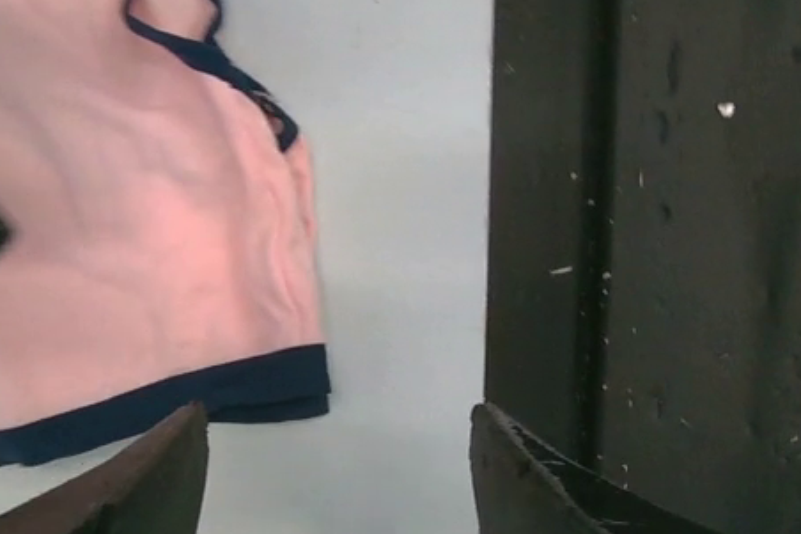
Is 4 inches more than the distance from the fingertips to the underwear at [45, 39]? Write 1 for yes and 0 for no.
=> 0
